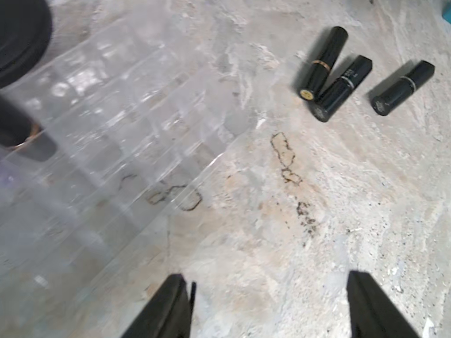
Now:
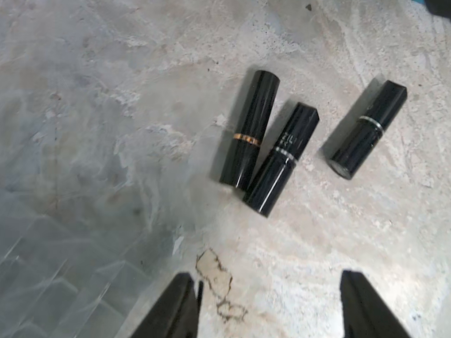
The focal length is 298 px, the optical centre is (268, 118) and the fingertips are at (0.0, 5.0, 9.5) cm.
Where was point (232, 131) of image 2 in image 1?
[308, 62]
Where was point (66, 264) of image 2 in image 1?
[183, 113]
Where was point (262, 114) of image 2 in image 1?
[334, 53]
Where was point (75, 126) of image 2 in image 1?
[201, 27]
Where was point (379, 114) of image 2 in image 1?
[415, 78]
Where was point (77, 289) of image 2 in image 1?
[189, 130]
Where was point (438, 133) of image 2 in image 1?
[450, 108]
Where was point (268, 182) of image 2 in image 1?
[333, 96]
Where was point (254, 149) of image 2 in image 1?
[326, 74]
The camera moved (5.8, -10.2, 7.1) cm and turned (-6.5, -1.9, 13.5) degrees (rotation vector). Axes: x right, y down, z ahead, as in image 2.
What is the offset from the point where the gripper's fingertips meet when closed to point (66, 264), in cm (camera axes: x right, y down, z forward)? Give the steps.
In image 1: (183, 113)
Lens distortion: small
Corrected for the turn = (183, 113) rotated by (6.5, 1.9, -13.5) degrees = (190, 98)
Shift in y = 98 - 264 = -166 px
Pixels from centre = 98 - 118 = -20 px
Depth = (focal length * move down - pixels from centre * move ahead) / shift = (298 * (-10.2) - (-20) * 7.1) / (-166) = (-3039.6 - (-142)) / (-166) = -2897.6 / (-166) = 17.5 cm
Right of the camera ~ -11.9 cm
Down from the camera ~ 8.0 cm
From the fingertips = (right, down, depth) - fingertips = (-11.9, 8.0, 17.5) - (0.0, 5.0, 9.5) = (-11.9, 3.0, 8.0) cm
If I closed now, would that point be between the fingertips? no
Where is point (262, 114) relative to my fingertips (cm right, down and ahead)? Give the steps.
In image 1: (334, 53)
Lens distortion: small
Corrected for the turn = (334, 53) rotated by (6.5, 1.9, -13.5) degrees = (325, 1)
Shift in y = 1 - 114 = -113 px
Pixels from centre = 1 - 118 = -117 px
Depth = (focal length * move down - pixels from centre * move ahead) / shift = (298 * (-10.2) - (-117) * 7.1) / (-113) = (-3039.6 - (-830.7)) / (-113) = -2208.9 / (-113) = 19.5 cm
Right of the camera = (x - centre x) * depth / focal length = (262 - 268) * 19.5 / 298 = -0.4 cm
Down from the camera = (y - centre y) * depth / focal length = (114 - 118) * 19.5 / 298 = -0.3 cm
From the fingertips = (right, down, depth) - fingertips = (-0.4, -0.3, 19.5) - (0.0, 5.0, 9.5) = (-0.4, -5.3, 10.0) cm
If I closed now, would that point be between the fingertips? no
